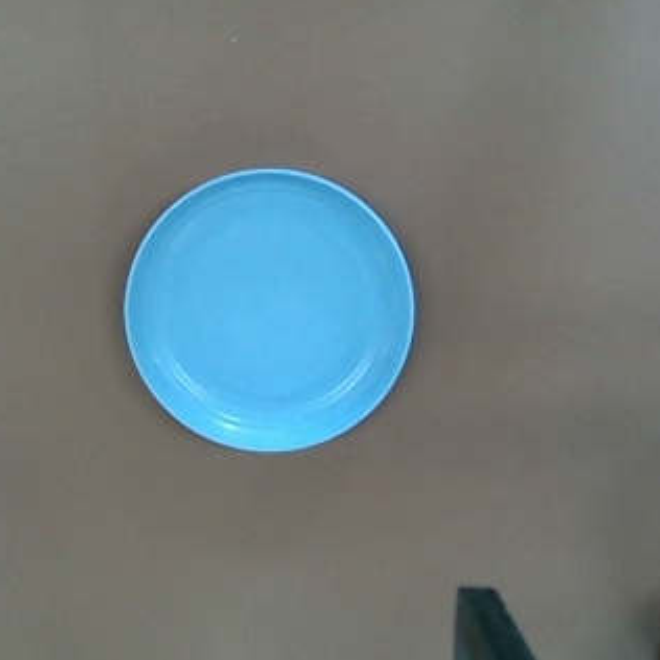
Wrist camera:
Width-wise, the blue plate at <270, 287> comes in at 20.0 cm.
The blue plate at <270, 287> has a depth from the camera of 57.5 cm.
